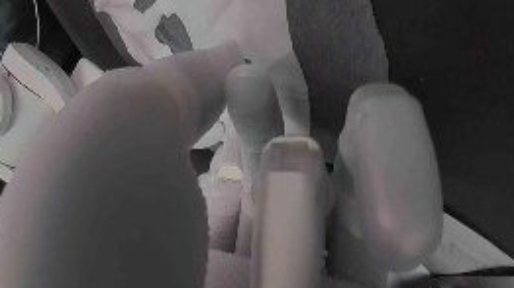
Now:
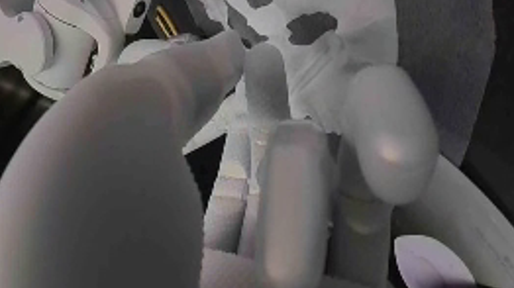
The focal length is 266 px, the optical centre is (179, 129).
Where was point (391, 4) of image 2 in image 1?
[287, 39]
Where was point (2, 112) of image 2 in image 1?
out of view
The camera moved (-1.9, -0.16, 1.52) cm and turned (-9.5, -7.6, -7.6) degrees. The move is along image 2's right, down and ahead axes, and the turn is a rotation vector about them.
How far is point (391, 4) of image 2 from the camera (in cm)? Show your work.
In image 1: (287, 39)
Lens distortion: too large to triangulate
Estimated depth ≈ 8.5 cm
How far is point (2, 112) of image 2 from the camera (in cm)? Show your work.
In image 1: out of view, so can't triangulate
Estimated depth ≈ 113.8 cm
